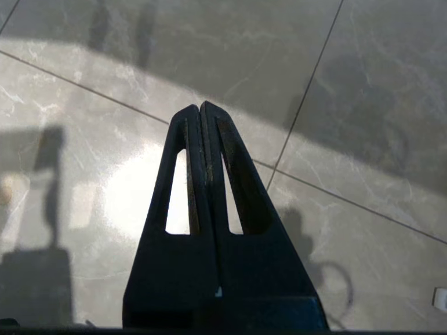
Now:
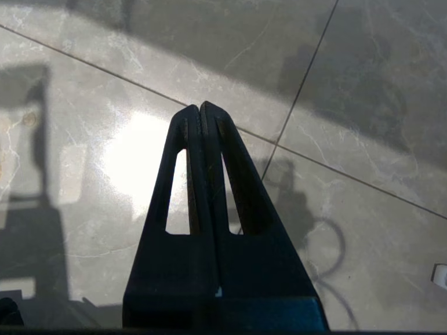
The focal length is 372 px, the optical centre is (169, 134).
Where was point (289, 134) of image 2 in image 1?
[287, 159]
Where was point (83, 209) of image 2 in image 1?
[89, 230]
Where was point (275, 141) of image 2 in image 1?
[273, 166]
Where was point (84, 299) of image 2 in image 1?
[87, 322]
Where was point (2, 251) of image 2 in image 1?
[9, 274]
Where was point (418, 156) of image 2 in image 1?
[412, 181]
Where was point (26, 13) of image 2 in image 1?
[41, 47]
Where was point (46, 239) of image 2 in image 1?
[51, 261]
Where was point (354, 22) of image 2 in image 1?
[345, 55]
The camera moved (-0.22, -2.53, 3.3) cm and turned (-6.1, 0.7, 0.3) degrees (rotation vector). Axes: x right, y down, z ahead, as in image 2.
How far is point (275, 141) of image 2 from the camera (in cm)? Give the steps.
In image 1: (273, 166)
Lens distortion: small
With the camera's turn undone = (273, 166) rotated by (6.1, -0.7, -0.3) degrees = (268, 126)
Disparity in y = 126 - 141 = -15 px
Pixels from centre = 126 - 134 = -8 px
Depth = (focal length * move down - pixels from centre * move ahead) / disparity = (372 * (-2.53) - (-8) * 3.3) / (-15) = (-941.16 - (-26.4)) / (-15) = -914.76 / (-15) = 61.0 cm
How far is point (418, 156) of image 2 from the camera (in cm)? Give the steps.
In image 1: (412, 181)
Lens distortion: small
With the camera's turn undone = (412, 181) rotated by (6.1, -0.7, -0.3) degrees = (404, 140)
Disparity in y = 140 - 156 = -16 px
Pixels from centre = 140 - 134 = 6 px
Depth = (focal length * move down - pixels from centre * move ahead) / disparity = (372 * (-2.53) - 6 * 3.3) / (-16) = (-941.16 - 19.8) / (-16) = -960.96 / (-16) = 60.1 cm
